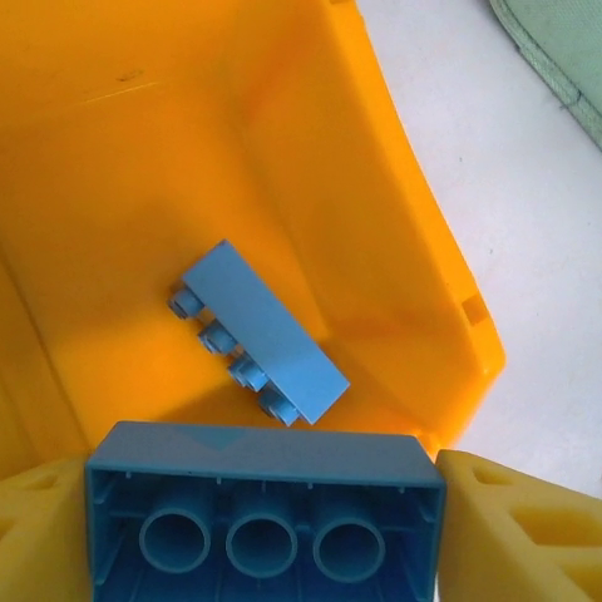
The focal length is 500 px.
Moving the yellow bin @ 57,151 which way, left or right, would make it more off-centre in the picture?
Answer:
Left.
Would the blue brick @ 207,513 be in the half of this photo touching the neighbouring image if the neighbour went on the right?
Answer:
No.
